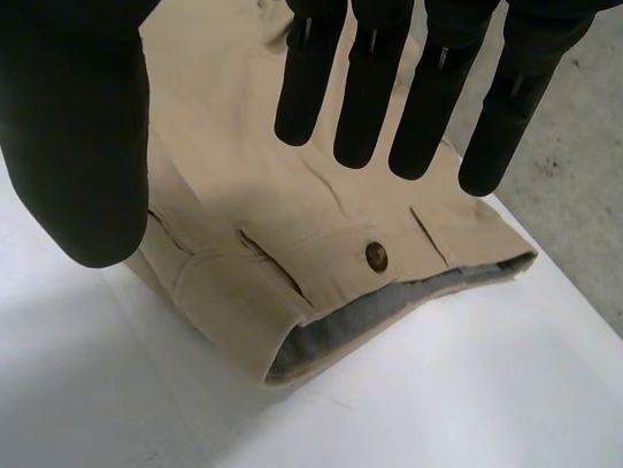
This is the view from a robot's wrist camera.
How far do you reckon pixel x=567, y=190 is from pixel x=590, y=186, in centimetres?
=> 2.5 centimetres
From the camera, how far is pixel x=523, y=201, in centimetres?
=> 59.2 centimetres
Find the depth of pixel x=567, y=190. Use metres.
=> 0.562 metres
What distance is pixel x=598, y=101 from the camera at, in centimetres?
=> 52.9 centimetres
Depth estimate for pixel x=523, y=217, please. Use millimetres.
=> 595 millimetres
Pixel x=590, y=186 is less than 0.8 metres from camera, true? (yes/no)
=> Yes
